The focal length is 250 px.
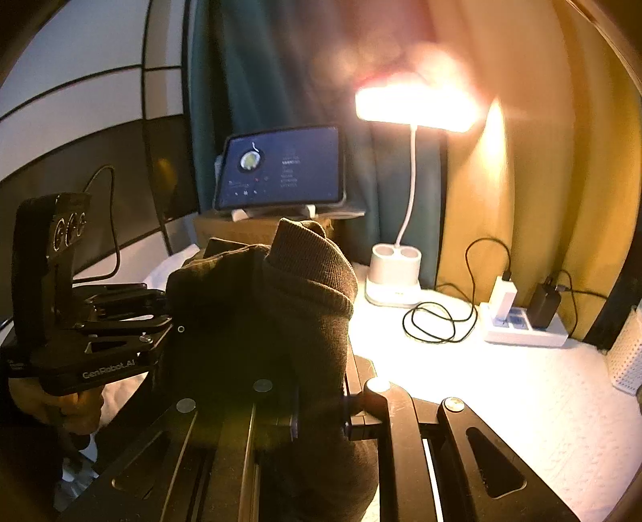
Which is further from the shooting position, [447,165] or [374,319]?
[374,319]

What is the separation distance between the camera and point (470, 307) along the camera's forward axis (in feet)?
1.164

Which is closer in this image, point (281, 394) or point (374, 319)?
point (281, 394)

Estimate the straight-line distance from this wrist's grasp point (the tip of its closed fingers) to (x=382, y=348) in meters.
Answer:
0.227

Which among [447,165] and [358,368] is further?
[447,165]

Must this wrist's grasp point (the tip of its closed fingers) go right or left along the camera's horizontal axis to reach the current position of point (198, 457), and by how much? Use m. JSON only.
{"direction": "left", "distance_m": 0.036}

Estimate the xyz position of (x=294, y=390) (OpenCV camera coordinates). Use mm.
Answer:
(-9, 42, 80)

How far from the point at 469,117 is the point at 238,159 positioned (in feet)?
1.275

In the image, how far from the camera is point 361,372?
0.088m

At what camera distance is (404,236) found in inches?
15.68

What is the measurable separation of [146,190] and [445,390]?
651 mm

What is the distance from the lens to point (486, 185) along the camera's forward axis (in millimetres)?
252

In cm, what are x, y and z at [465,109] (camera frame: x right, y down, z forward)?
(17.3, -19.4, 20.3)

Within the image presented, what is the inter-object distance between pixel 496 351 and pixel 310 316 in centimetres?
34.2

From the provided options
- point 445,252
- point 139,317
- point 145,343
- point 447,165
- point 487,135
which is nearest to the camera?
point 145,343

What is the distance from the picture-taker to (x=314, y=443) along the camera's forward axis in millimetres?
78

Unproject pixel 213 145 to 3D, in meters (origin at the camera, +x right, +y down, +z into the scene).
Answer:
(-0.239, -0.287, 0.464)

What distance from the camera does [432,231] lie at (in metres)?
0.361

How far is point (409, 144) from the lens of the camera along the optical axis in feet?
0.953

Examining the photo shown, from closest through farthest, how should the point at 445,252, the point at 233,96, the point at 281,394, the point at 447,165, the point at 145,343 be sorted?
the point at 281,394
the point at 145,343
the point at 447,165
the point at 445,252
the point at 233,96

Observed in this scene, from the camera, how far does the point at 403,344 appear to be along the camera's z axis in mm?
325

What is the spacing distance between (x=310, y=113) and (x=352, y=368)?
1.470 feet

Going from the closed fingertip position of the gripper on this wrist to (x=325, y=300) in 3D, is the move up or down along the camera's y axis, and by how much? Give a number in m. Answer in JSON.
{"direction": "up", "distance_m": 0.027}

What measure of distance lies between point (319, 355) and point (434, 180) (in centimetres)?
32.2

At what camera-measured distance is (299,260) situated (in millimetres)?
88

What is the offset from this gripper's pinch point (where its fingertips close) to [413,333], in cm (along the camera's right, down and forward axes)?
(13.9, 5.4, 20.8)

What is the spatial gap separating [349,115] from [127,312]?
0.377 meters
